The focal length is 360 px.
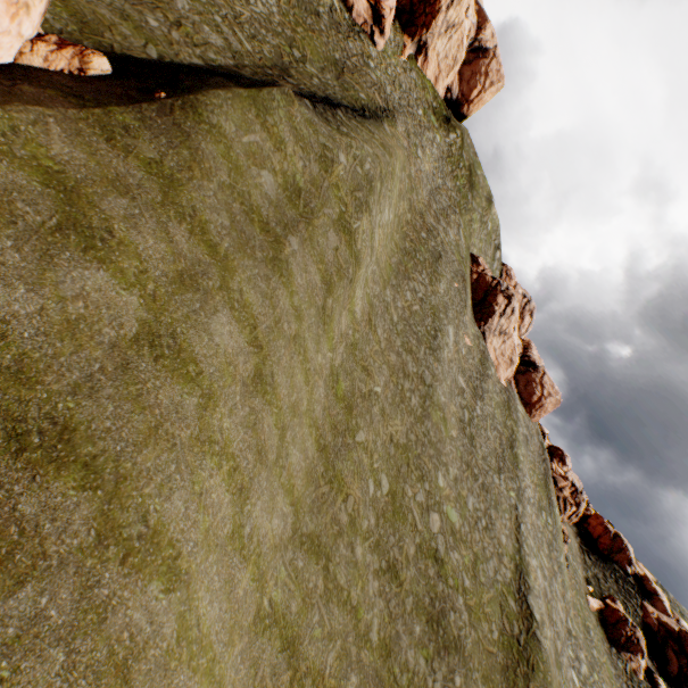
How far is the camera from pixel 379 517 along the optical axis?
2012 centimetres

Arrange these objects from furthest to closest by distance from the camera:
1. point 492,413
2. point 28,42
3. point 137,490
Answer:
point 492,413 > point 28,42 > point 137,490

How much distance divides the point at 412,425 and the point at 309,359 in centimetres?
1217

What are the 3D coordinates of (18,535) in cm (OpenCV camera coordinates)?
(-592, 349, 658)

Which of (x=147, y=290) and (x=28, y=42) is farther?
(x=28, y=42)

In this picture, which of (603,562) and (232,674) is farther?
(603,562)

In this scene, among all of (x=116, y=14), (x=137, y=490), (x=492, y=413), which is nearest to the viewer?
(x=137, y=490)

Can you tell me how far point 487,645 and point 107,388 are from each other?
27.4m

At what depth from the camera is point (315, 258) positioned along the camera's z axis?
17.7 m

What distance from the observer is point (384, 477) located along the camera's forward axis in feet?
71.4

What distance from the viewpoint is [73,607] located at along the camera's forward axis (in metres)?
6.74

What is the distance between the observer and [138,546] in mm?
7889

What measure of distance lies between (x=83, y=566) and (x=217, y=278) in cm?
822

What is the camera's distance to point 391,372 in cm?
2577

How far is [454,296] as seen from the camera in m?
40.0

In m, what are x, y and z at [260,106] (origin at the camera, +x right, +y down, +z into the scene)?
(-3.66, -10.50, 16.29)

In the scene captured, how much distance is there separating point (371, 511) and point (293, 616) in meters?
7.20

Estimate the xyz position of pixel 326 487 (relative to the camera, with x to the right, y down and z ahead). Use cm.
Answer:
(-80, 682, 1718)

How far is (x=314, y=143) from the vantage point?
18.7 metres

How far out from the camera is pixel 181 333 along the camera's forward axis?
34.0 feet

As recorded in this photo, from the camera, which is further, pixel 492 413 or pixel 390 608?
pixel 492 413

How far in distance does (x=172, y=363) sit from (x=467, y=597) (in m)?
24.7

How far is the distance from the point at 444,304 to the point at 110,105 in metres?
30.5
